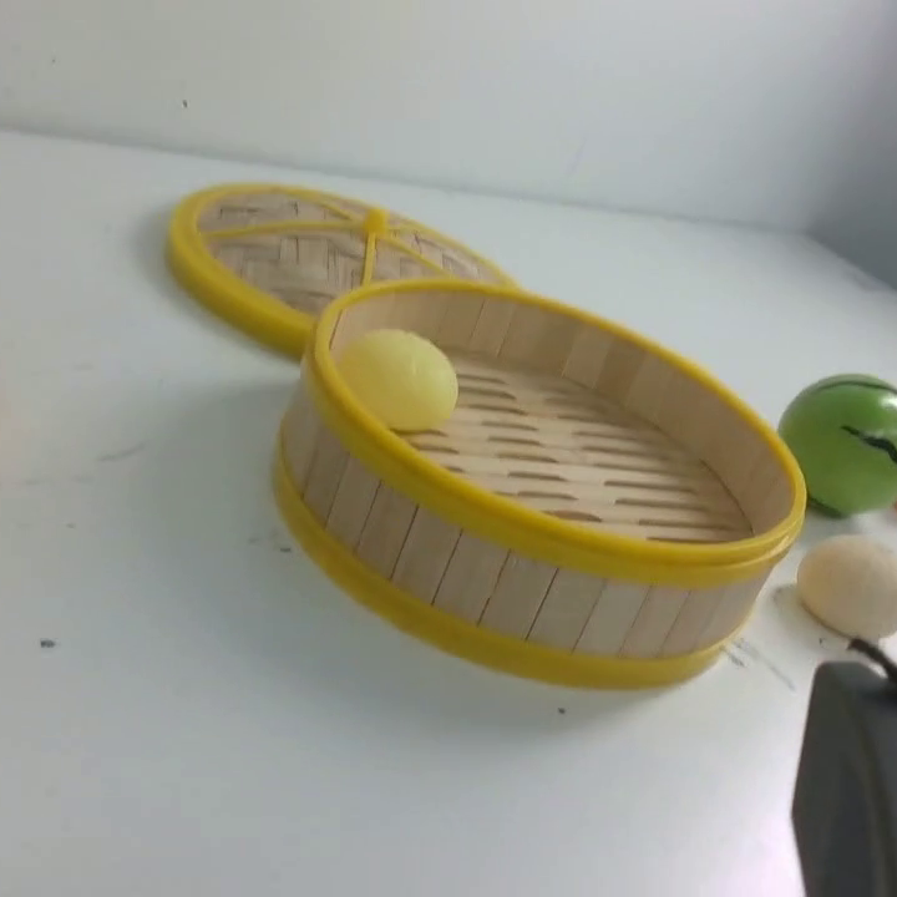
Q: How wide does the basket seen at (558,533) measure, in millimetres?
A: Approx. 197 millimetres.
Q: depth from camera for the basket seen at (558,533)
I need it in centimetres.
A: Approx. 38.5 centimetres.
